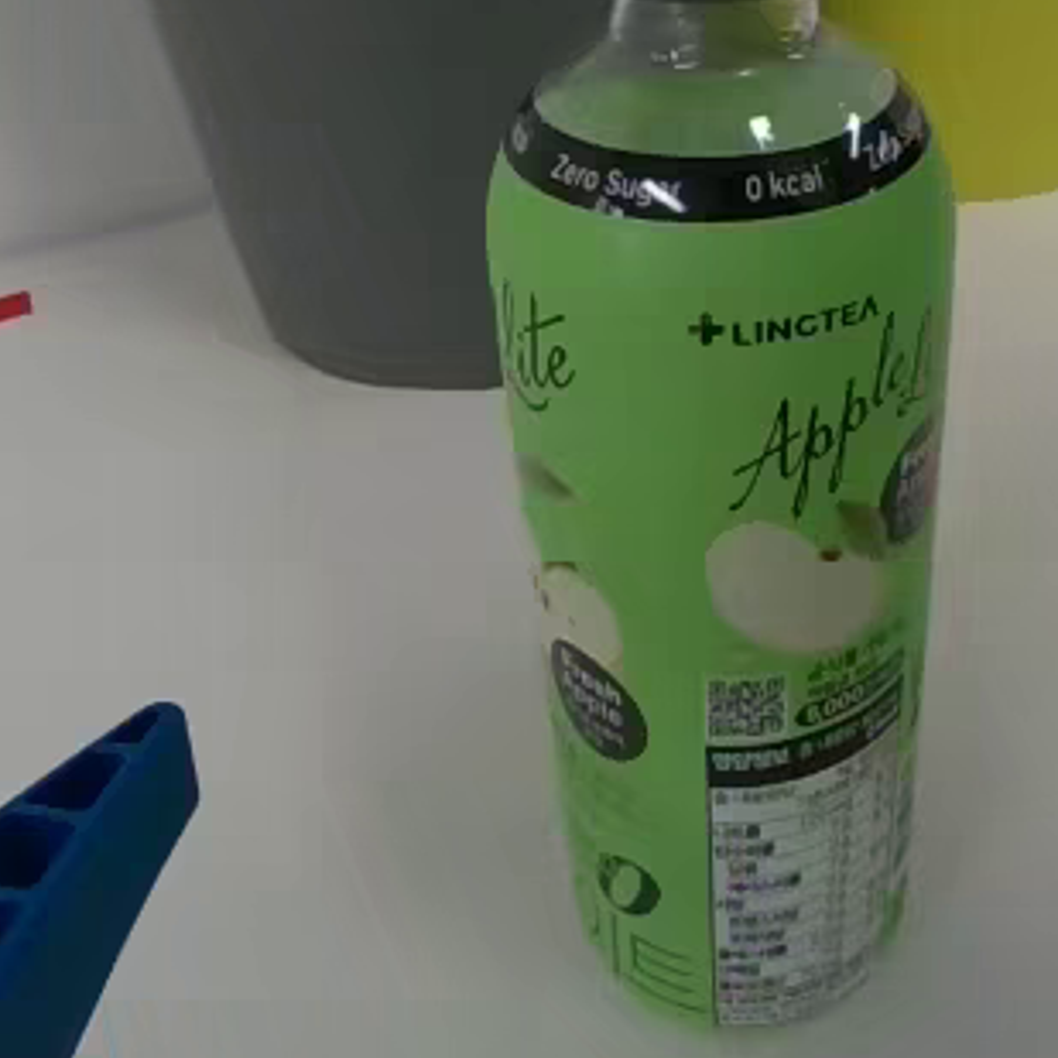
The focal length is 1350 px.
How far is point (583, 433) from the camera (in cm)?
17.2
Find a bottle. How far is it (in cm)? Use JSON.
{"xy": [724, 285], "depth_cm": 15.6}
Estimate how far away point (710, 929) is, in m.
0.220
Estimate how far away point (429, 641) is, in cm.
32.4
